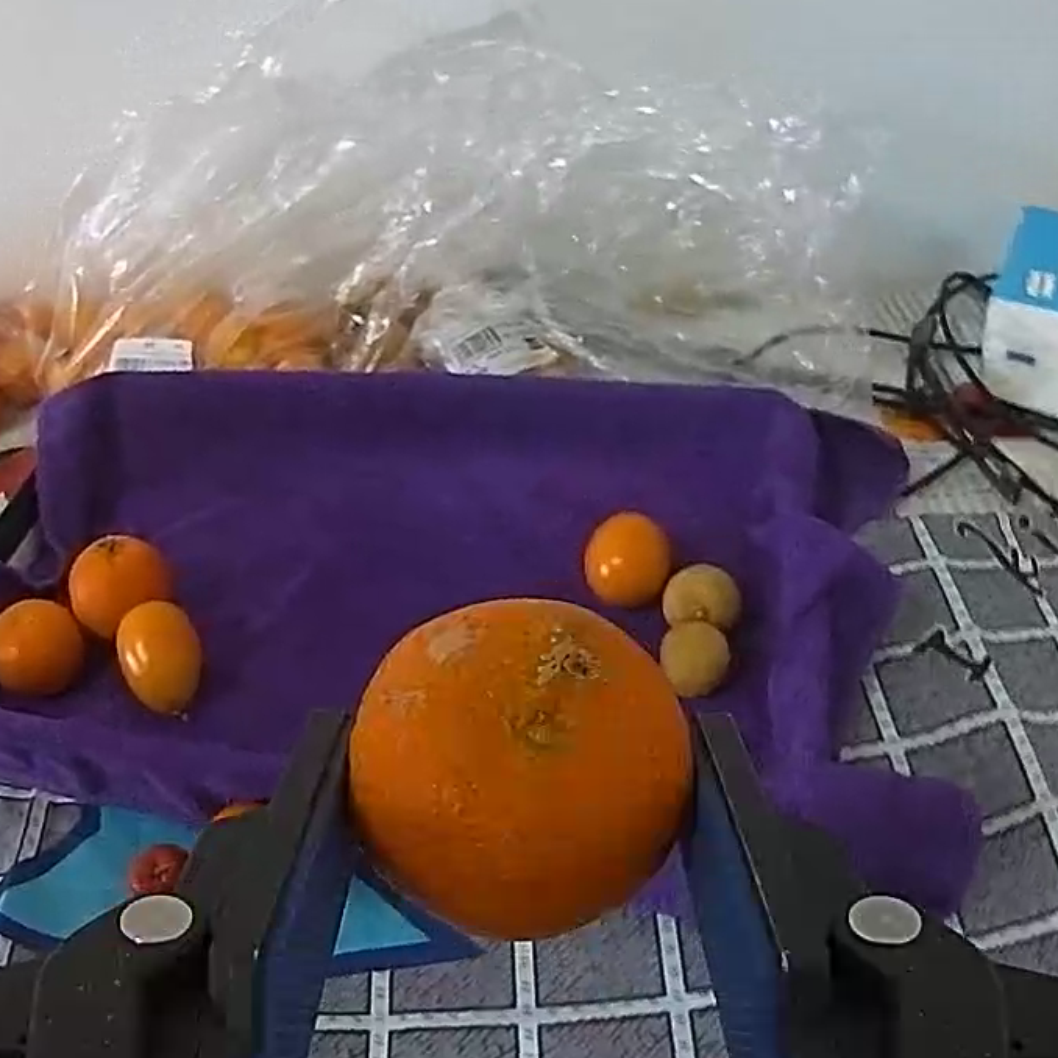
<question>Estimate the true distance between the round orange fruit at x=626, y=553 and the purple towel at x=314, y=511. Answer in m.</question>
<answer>Roughly 0.144 m in a straight line.</answer>
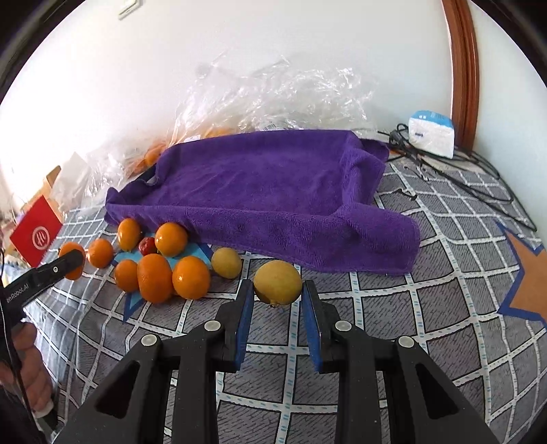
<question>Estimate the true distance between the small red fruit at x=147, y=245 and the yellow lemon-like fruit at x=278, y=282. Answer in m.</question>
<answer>Roughly 0.156 m in a straight line.</answer>
